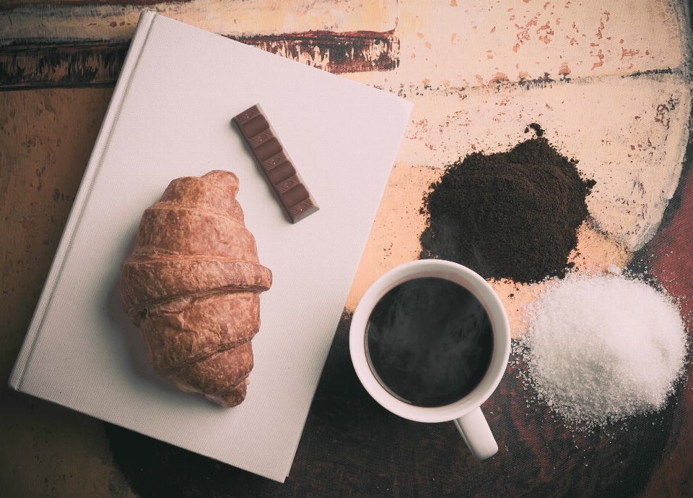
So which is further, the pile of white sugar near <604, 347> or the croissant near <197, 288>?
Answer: The pile of white sugar.
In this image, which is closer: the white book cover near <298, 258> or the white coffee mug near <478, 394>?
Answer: The white coffee mug.
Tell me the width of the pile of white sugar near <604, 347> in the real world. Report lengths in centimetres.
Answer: Roughly 9.7 cm.
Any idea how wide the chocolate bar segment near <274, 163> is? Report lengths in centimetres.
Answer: Roughly 1.9 cm.
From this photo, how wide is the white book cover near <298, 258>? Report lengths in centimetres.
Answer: Roughly 18.0 cm.
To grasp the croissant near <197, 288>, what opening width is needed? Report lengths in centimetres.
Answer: Roughly 8.2 cm.
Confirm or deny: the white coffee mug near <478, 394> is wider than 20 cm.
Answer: No.
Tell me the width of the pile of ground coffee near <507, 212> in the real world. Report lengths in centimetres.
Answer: Roughly 11.5 cm.
